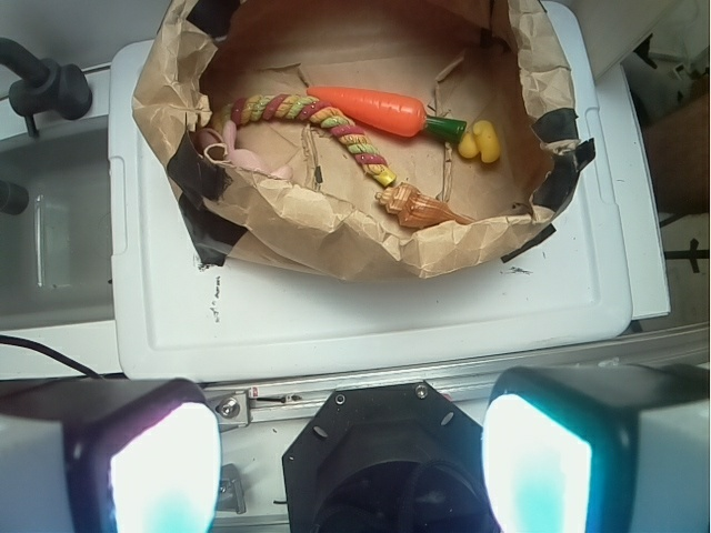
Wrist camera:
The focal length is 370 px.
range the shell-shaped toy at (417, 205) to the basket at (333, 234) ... 0.11 meters.
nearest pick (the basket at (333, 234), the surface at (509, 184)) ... The basket at (333, 234).
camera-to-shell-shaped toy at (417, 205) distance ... 0.27 meters.
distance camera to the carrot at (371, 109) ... 0.28 meters.
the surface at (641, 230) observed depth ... 0.30 meters.
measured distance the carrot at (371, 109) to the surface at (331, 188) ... 0.07 meters.
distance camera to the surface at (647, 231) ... 0.30 meters.
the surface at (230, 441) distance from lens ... 0.29 meters.
